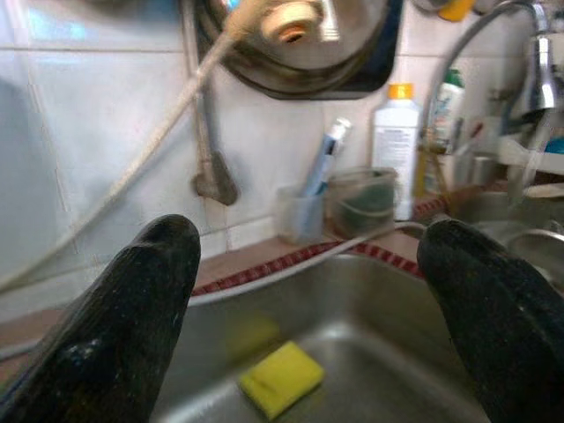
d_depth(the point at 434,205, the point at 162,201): 25.3cm.
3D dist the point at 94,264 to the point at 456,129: 64.0cm.
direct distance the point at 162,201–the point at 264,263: 15.9cm.
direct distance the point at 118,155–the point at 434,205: 56.7cm.
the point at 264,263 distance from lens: 49.2cm.
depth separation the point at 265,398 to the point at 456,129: 22.9cm.
